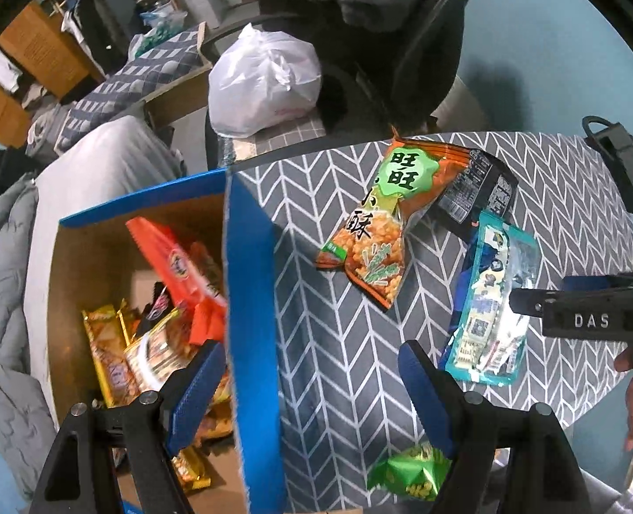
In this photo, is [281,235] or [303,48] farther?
[303,48]

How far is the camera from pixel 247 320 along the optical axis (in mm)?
172

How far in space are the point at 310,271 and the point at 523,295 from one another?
18.9 centimetres

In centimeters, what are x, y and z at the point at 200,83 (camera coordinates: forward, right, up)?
(111.0, -60.0, 92.4)

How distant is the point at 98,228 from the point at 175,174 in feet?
3.322

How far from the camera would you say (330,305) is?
0.819 feet

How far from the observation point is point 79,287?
21.6 centimetres

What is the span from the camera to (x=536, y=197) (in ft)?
0.814

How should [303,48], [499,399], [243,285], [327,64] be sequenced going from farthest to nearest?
[327,64] → [303,48] → [499,399] → [243,285]

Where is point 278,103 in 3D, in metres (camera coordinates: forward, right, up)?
(0.471, -0.073, 0.305)

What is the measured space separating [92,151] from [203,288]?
1062 mm

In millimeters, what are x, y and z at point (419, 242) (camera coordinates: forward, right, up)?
(254, 102, 15)

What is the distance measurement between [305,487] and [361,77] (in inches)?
31.57

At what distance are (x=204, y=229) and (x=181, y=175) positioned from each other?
1092mm

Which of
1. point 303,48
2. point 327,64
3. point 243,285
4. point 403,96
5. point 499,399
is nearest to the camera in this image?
point 243,285

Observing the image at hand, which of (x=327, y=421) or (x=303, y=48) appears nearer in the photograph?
(x=327, y=421)

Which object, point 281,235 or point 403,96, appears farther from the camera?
point 403,96

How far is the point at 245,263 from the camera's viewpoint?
0.181 meters

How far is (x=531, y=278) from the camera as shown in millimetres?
210

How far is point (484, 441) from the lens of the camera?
5.0cm

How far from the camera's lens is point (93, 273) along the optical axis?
0.788 feet

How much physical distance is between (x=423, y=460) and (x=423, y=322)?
129 millimetres

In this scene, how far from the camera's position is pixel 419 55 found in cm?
27.5
